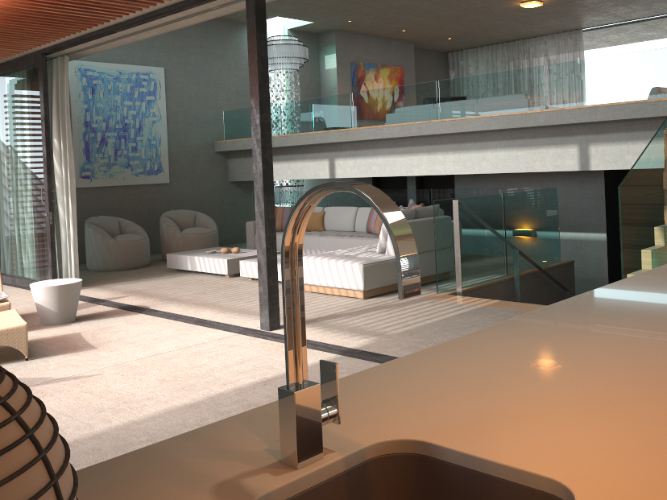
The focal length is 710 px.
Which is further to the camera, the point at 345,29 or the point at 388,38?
the point at 388,38

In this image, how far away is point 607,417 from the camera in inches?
50.3

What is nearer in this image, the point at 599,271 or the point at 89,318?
the point at 89,318

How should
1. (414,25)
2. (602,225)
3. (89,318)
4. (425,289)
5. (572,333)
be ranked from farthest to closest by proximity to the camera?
(414,25), (602,225), (425,289), (89,318), (572,333)

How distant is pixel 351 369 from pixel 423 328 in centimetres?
119

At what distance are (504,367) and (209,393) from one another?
3297mm

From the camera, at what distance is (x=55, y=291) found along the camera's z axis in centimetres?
690

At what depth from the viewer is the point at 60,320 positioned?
7008 mm

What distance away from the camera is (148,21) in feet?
22.8

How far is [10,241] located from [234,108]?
528 centimetres

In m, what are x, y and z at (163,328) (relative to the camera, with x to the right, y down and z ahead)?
(-1.53, 0.70, 6.60)

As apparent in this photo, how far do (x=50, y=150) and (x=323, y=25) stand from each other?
272 inches

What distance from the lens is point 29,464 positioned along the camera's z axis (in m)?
0.59

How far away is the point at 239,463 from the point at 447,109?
9043mm

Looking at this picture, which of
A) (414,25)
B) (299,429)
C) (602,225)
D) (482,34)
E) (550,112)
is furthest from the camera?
(482,34)

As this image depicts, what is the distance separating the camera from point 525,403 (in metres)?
1.37

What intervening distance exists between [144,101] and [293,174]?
287 cm

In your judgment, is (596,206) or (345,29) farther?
(345,29)

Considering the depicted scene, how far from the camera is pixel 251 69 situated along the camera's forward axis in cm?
598

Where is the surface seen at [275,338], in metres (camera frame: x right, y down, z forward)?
(-0.47, 0.71, 5.90)

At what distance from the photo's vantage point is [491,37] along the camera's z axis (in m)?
16.3

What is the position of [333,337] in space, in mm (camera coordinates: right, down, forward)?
(0, 699, 5837)

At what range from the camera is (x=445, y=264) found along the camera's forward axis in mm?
7615
